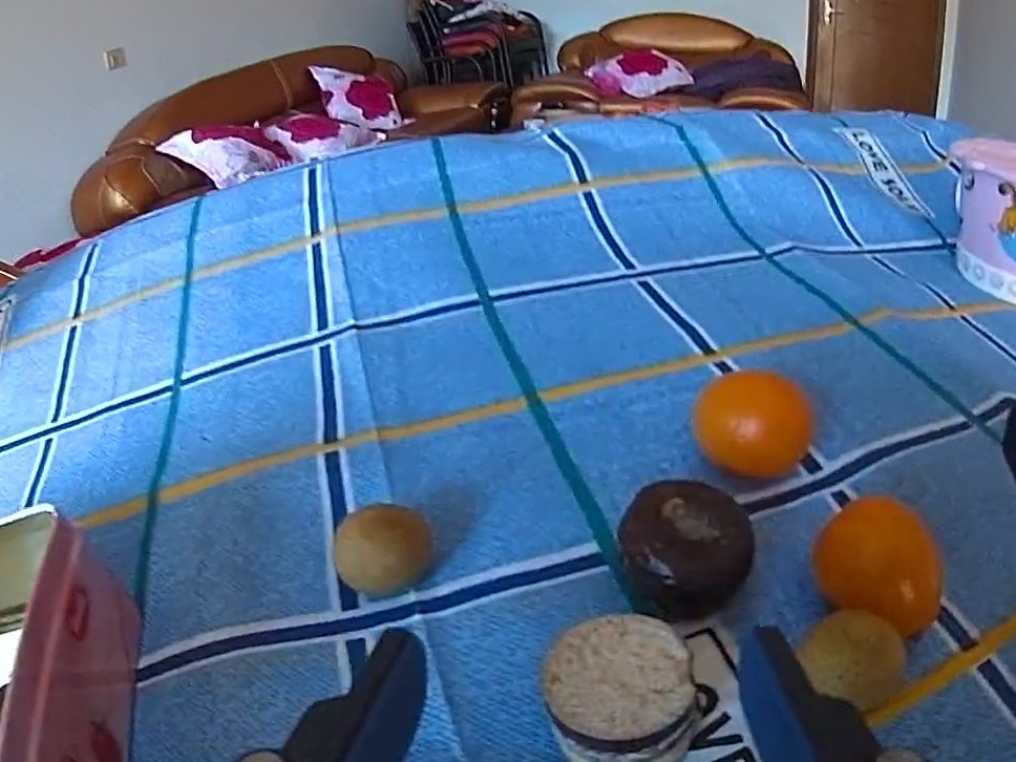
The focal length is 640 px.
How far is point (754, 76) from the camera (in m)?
2.822
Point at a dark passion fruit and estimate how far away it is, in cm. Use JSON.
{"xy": [685, 548], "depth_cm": 16.0}
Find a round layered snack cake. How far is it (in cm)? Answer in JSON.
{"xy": [617, 711], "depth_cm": 11.9}
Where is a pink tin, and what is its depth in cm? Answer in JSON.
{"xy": [66, 653], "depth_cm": 12.1}
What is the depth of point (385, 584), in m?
0.170
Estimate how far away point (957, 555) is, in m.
0.175
